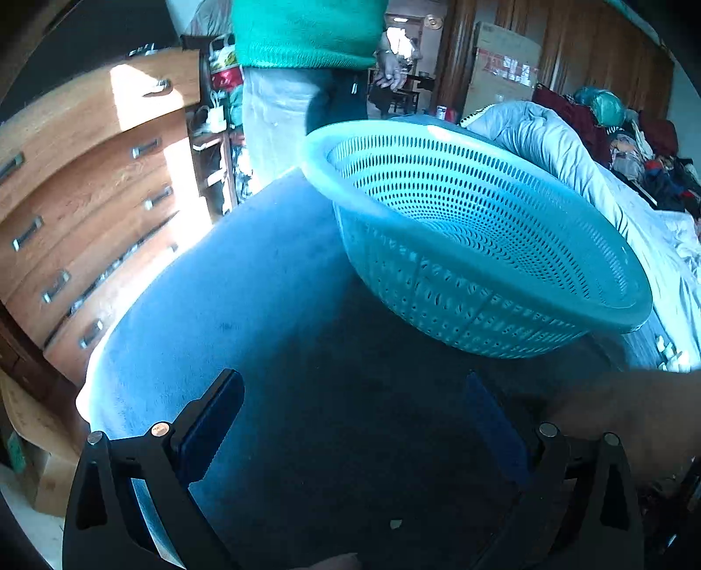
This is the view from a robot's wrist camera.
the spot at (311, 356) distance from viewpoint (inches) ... 6.9
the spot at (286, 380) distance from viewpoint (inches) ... 6.3
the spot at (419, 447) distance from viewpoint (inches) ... 5.6
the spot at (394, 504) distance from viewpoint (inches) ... 4.6
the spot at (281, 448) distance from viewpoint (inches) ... 5.2
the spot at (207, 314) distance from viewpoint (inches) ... 7.3
